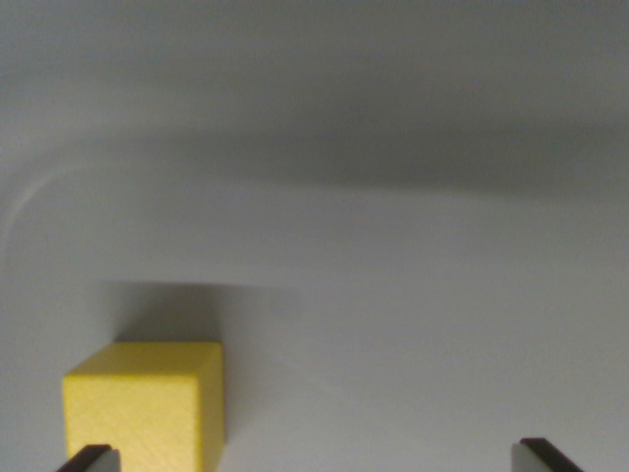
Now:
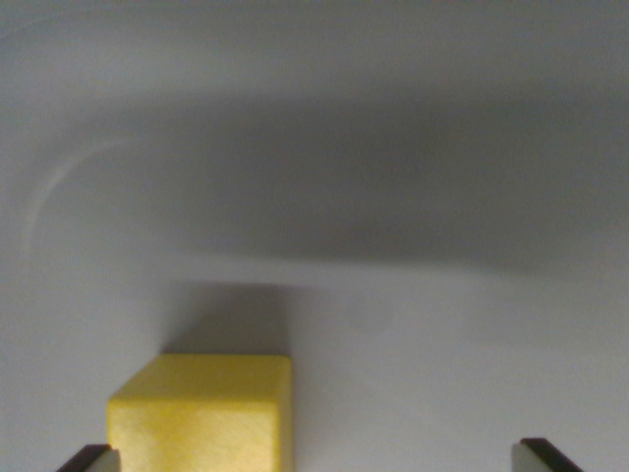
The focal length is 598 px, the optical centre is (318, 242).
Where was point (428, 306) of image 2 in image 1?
[334, 300]
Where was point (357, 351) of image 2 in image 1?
[277, 338]
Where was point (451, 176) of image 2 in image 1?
[351, 193]
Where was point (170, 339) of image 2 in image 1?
[122, 330]
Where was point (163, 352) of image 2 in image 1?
[116, 340]
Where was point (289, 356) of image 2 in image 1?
[220, 342]
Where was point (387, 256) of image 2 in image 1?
[301, 259]
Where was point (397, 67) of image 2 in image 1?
[305, 105]
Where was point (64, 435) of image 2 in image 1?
[35, 410]
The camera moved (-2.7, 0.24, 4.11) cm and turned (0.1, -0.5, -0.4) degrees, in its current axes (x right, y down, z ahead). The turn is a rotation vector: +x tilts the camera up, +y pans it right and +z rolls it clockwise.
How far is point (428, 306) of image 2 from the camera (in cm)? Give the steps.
Match in image 1: (334, 300)
Lens distortion: small
Without the rotation = (334, 300) rotated by (-0.1, 0.5, 0.4) degrees = (339, 301)
Parallax in x = 339 - 428 = -89 px
Pixels from centre = 339 - 318 = 21 px
Depth = (focal length * move right - pixels from centre * move ahead) / parallax = (598 * (-2.7) - 21 * 4.11) / (-89) = (-1614.6 - 86.31) / (-89) = -1700.91 / (-89) = 19.1 cm
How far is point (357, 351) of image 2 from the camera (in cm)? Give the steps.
Match in image 1: (277, 338)
Lens distortion: small
Without the rotation = (277, 338) rotated by (-0.1, 0.5, 0.4) degrees = (282, 339)
Parallax in x = 282 - 357 = -75 px
Pixels from centre = 282 - 318 = -36 px
Depth = (focal length * move right - pixels from centre * move ahead) / parallax = (598 * (-2.7) - (-36) * 4.11) / (-75) = (-1614.6 - (-147.96)) / (-75) = -1466.64 / (-75) = 19.6 cm
